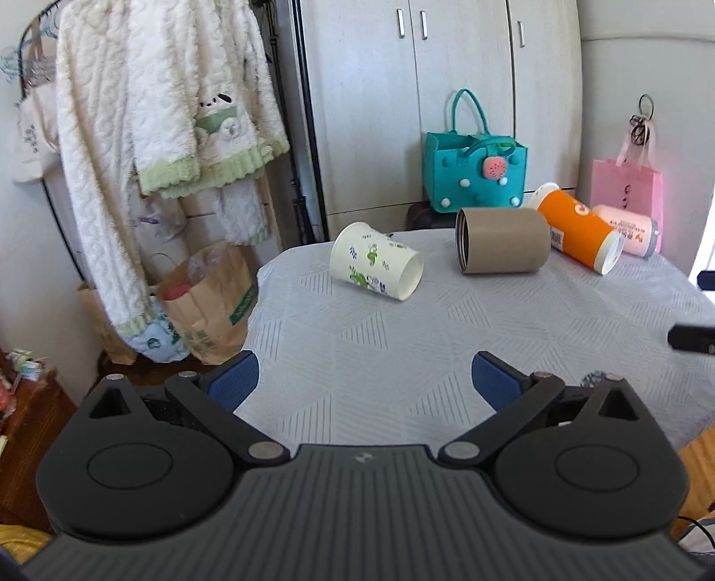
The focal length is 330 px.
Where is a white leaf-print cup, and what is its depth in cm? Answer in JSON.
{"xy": [366, 259], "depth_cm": 33.5}
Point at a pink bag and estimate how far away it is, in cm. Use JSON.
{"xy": [624, 184], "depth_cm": 80.6}
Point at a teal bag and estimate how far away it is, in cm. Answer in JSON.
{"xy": [465, 170], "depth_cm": 85.0}
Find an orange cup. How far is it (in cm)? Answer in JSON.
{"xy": [584, 237], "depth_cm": 34.8}
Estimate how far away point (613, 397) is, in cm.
6.9
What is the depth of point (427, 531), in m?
0.037
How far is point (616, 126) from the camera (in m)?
0.844
